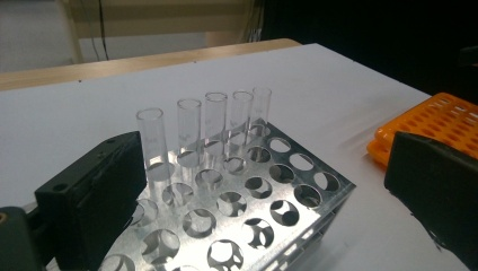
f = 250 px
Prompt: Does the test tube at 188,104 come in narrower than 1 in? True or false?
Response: True

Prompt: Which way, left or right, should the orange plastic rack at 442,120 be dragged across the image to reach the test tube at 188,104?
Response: Left

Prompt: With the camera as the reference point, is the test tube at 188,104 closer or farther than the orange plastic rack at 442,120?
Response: Closer

